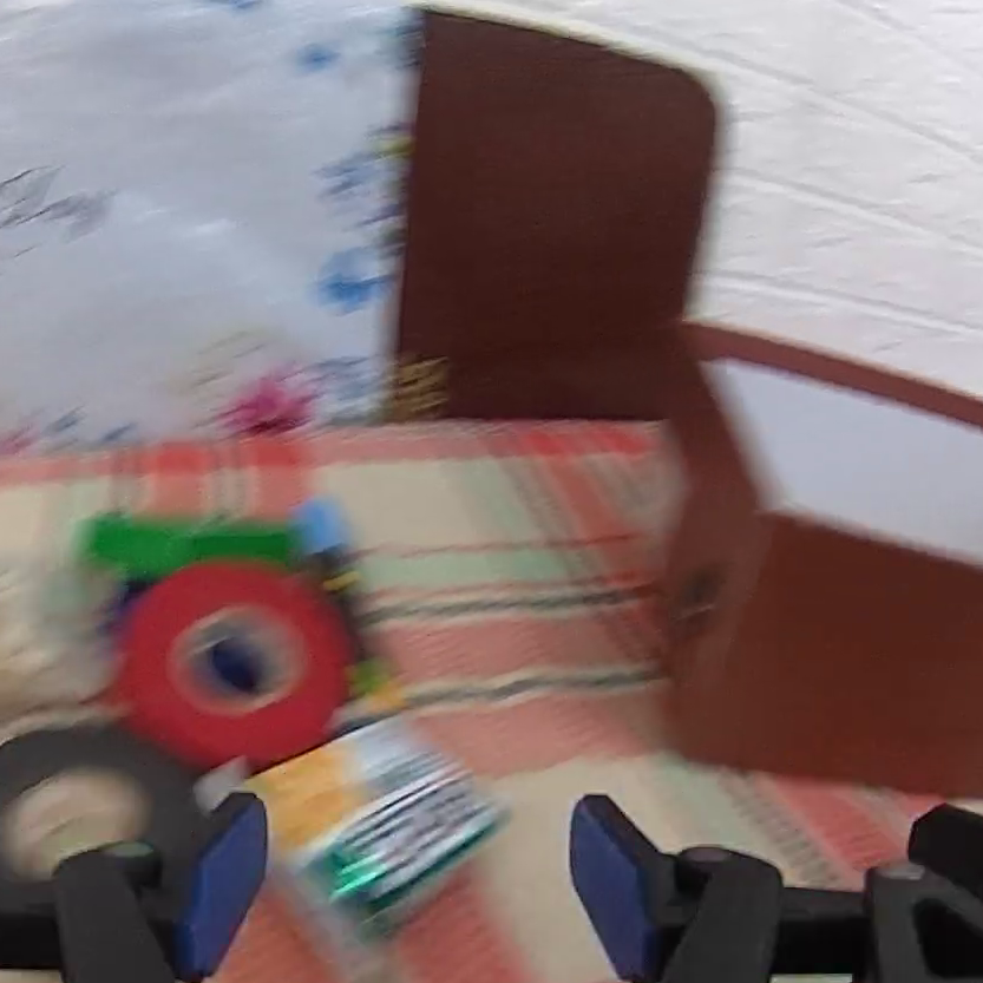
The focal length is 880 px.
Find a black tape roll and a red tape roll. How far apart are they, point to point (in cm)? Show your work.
Black tape roll: pixel (26, 762), depth ≈ 23.1 cm
Red tape roll: pixel (177, 698), depth ≈ 25.2 cm
Offset across the image ≈ 4.4 cm
Depth offset = 25.2 - 23.1 = 2.1 cm
Distance = sqrt(offset across the image^2 + depth offset^2) = sqrt(4.4^2 + 2.1^2) = 4.9 cm
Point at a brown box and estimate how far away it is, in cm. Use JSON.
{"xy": [918, 587], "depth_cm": 23.2}
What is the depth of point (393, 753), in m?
0.239
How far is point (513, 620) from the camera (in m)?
0.348
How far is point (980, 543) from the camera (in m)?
0.404
